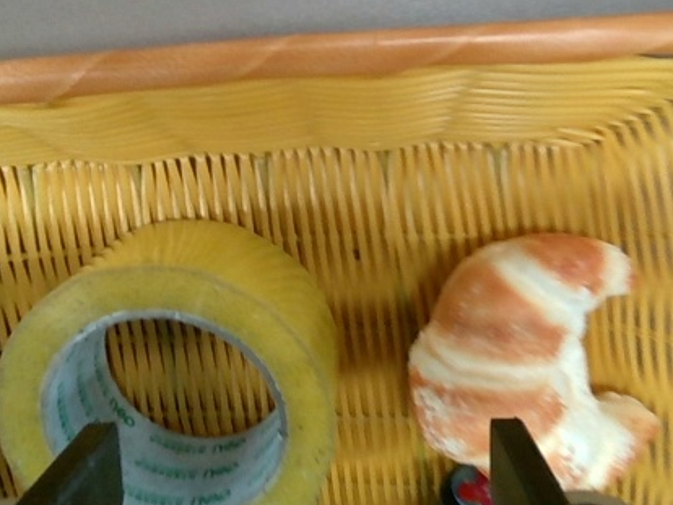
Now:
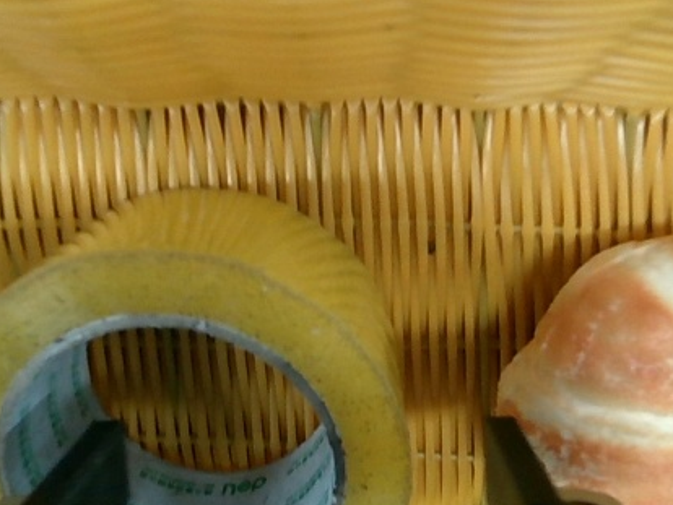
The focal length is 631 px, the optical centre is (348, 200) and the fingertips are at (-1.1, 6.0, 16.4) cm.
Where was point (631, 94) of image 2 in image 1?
[489, 133]
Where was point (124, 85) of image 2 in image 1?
[120, 150]
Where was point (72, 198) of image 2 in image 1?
[88, 232]
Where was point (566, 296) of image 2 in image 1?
[449, 284]
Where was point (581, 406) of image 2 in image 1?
[458, 364]
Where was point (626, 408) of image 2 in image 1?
[489, 363]
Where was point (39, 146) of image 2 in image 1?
[63, 196]
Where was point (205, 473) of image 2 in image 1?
[199, 437]
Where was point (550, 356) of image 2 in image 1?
[438, 329]
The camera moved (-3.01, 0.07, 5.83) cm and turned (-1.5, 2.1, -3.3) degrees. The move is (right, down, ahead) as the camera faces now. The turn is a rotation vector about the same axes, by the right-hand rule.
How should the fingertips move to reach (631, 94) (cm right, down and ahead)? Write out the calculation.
Match in image 1: (489, 133)
Lens distortion: small
Corrected for the turn = (489, 133) rotated by (1.5, -2.1, 3.3) degrees = (469, 124)
Shift in x = 469 - 631 = -162 px
Pixels from centre = 469 - 348 = 121 px
Depth = (focal length × move right - pixels from centre × move ahead) / shift = (631 × (-3.01) - 121 × 5.83) / (-162) = (-1899.31 - 705.43) / (-162) = -2604.74 / (-162) = 16.1 cm
Right of the camera = (x - centre x) × depth / focal length = (631 - 348) × 16.1 / 631 = 7.2 cm
Down from the camera = (y - centre y) × depth / focal length = (94 - 200) × 16.1 / 631 = -2.7 cm
Offset = (right, down, depth) - fingertips = (7.2, -2.7, 16.1) - (-1.1, 6.0, 16.4) = (8.3, -8.7, -0.3) cm
Between the fingers? no
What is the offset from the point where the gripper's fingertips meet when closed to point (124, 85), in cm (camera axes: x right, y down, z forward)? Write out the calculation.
Match in image 1: (120, 150)
Lens distortion: small
Corrected for the turn = (120, 150) rotated by (1.5, -2.1, 3.3) degrees = (97, 119)
Shift in y = 119 - 85 = 34 px
Pixels from centre = 119 - 200 = -81 px
Depth = (focal length × move down - pixels from centre × move ahead) / shift = (631 × 0.07 - (-81) × 5.83) / 34 = (44.17 - (-472.23)) / 34 = 516.4 / 34 = 15.2 cm
Right of the camera = (x - centre x) × depth / focal length = (124 - 348) × 15.2 / 631 = -5.4 cm
Down from the camera = (y - centre y) × depth / focal length = (85 - 200) × 15.2 / 631 = -2.8 cm
Offset = (right, down, depth) - fingertips = (-5.4, -2.8, 15.2) - (-1.1, 6.0, 16.4) = (-4.3, -8.8, -1.2) cm
Between the fingers? no
